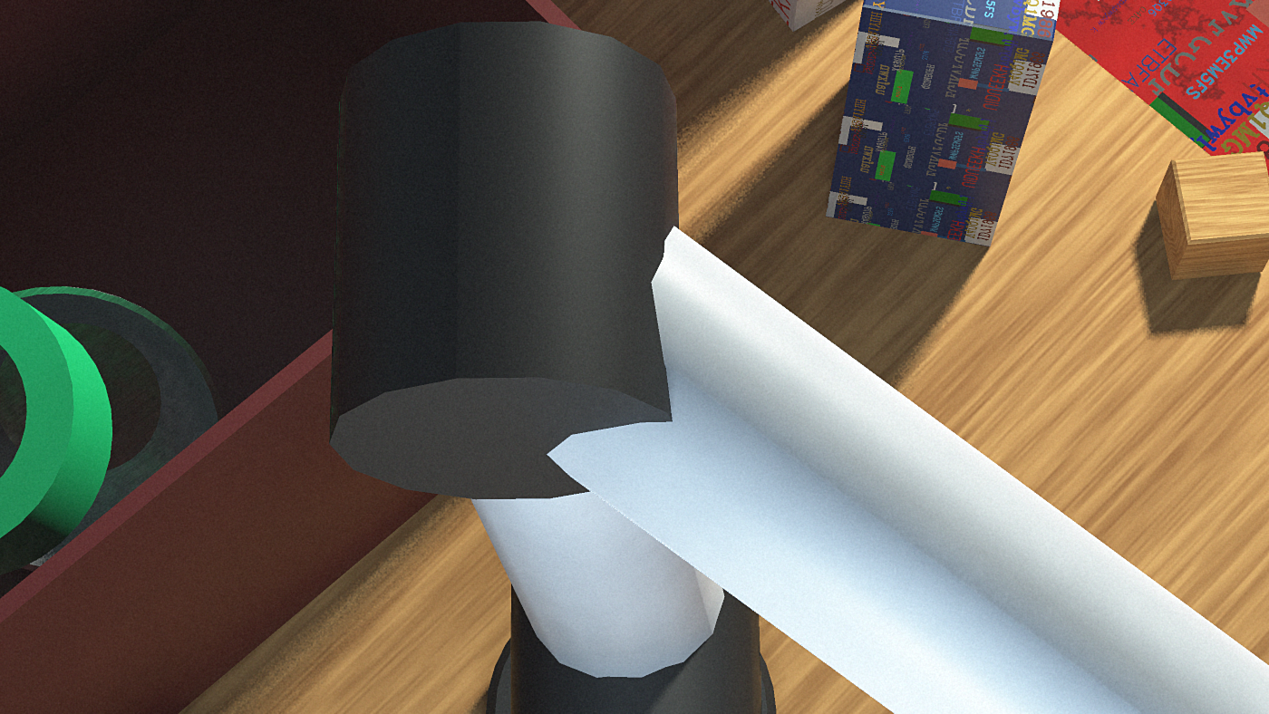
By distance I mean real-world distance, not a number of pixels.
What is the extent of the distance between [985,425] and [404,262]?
583 millimetres

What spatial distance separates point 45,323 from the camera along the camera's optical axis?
1.105m

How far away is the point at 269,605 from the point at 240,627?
15 millimetres

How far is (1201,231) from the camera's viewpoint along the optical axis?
4.083 ft

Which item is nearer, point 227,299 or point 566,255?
point 566,255

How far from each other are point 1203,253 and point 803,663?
0.831ft

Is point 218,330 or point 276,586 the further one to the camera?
point 218,330

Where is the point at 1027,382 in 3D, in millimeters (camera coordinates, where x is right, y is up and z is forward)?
(173, -11, 1261)

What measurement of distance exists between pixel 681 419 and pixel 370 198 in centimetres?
9.7

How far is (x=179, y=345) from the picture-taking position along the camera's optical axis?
46.55 inches

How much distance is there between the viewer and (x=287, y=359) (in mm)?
1258

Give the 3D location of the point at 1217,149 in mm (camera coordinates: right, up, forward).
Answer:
(428, 152, 2101)

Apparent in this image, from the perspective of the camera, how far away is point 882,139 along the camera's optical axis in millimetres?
1210

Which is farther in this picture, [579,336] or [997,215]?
[997,215]

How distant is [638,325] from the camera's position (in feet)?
2.352

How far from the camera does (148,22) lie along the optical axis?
1299mm

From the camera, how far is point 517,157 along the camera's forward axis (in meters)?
0.717

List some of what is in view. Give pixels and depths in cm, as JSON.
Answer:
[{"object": "box", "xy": [938, 112], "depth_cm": 117.9}]
